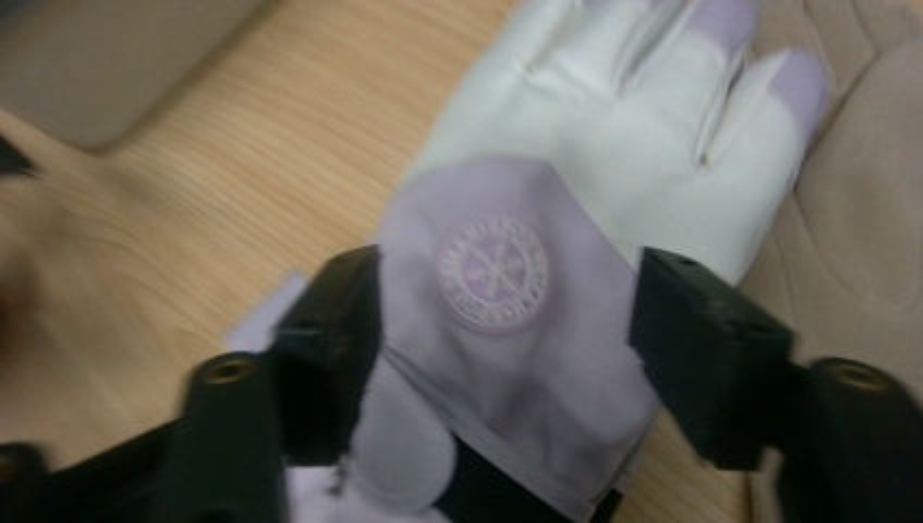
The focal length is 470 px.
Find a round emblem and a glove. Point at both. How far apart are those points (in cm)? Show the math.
Round emblem: at (490, 264), depth ≈ 9.7 cm
Glove: at (671, 155), depth ≈ 11.6 cm
Difference across the image ≈ 5.3 cm
Depth difference = 11.6 - 9.7 = 1.9 cm
Total distance = √(difference across the image² + depth difference²) = √(5.3² + 1.9²) = 5.6 cm
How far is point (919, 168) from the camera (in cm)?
16.3
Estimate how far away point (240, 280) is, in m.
0.215
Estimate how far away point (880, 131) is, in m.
0.169
